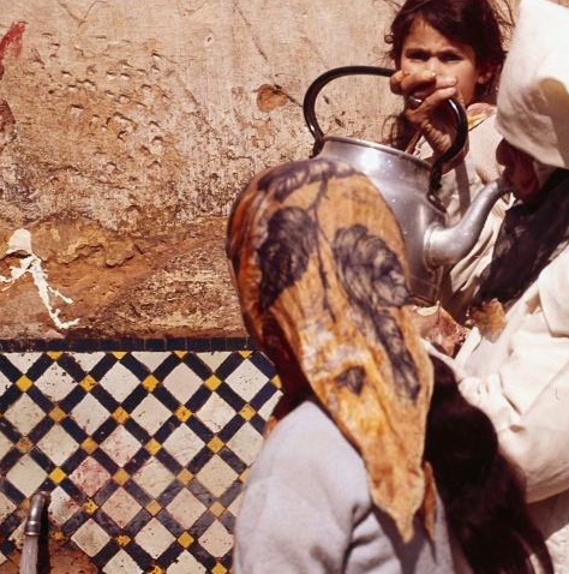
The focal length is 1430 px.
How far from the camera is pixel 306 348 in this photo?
186 cm

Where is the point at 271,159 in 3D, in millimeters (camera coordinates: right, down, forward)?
(-35, -355, 3987)

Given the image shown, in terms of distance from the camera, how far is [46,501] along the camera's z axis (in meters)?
3.96

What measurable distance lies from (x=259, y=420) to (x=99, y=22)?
3.91 feet

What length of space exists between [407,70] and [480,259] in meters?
0.86

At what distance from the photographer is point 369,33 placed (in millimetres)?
3933

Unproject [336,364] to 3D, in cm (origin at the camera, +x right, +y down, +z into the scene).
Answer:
(7, 10, 186)

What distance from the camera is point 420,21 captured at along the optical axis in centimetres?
352

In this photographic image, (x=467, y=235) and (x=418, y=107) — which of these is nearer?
(x=467, y=235)

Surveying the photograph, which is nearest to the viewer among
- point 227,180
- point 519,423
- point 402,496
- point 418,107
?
point 402,496

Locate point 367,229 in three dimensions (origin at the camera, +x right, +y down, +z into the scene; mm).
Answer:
(111, -76, 1907)

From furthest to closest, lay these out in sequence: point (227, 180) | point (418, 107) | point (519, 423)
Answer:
point (227, 180) → point (418, 107) → point (519, 423)

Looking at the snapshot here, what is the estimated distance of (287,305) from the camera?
188 cm

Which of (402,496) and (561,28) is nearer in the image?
(402,496)

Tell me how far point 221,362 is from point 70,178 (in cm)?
68

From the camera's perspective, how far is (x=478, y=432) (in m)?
2.08

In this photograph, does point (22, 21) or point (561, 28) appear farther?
point (22, 21)

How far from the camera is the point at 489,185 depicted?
8.63ft

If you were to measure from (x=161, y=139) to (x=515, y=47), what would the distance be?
171 centimetres

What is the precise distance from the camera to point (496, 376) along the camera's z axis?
7.64ft

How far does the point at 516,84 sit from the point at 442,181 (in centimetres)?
79

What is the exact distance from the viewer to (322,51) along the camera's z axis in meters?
3.95

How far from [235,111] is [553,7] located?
1.58 m
